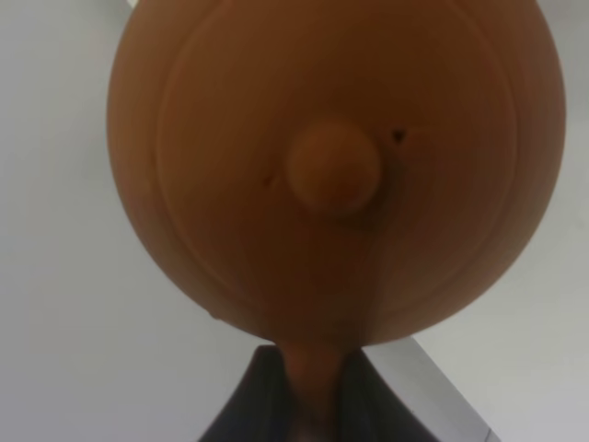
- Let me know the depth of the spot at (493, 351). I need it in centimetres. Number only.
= 28.2
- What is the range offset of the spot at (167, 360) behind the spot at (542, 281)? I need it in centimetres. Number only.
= 6.2
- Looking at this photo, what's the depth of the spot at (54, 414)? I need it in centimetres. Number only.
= 30.4
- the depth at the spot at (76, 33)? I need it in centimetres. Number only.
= 24.9
